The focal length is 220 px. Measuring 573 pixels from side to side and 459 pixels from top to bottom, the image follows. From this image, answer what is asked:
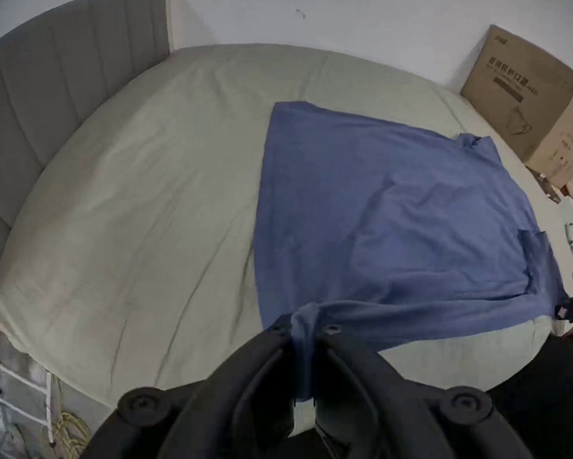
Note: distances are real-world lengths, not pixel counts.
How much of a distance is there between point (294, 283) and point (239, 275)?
56 millimetres

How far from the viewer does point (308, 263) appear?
23.3 cm

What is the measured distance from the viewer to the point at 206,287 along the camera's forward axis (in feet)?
0.70

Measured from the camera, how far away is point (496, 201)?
12.61 inches

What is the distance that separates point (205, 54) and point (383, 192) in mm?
859

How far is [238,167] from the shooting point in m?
0.30

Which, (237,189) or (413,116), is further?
(413,116)

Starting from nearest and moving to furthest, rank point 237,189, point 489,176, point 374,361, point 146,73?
1. point 374,361
2. point 237,189
3. point 489,176
4. point 146,73

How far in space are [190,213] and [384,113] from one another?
47.3 cm

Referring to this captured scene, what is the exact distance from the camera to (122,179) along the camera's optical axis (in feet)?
0.93

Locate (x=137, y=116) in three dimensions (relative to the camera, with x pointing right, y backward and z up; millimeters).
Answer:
(-336, -381, 246)

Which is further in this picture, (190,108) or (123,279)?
(190,108)

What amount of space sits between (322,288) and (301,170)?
17.1cm

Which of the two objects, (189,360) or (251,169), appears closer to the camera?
(189,360)

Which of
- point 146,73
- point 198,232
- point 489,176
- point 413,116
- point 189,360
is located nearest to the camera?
point 189,360

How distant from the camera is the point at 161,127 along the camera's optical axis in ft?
1.16

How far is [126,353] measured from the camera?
167 millimetres

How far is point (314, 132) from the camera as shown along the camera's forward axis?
1.194ft

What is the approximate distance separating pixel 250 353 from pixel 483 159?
0.65 metres

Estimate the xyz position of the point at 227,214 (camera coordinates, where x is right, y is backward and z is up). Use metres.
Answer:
(-0.071, -0.261, 0.018)

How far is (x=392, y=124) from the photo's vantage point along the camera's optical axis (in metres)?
0.42

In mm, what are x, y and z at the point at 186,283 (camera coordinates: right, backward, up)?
(-105, -214, -56)

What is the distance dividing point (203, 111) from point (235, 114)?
71 mm
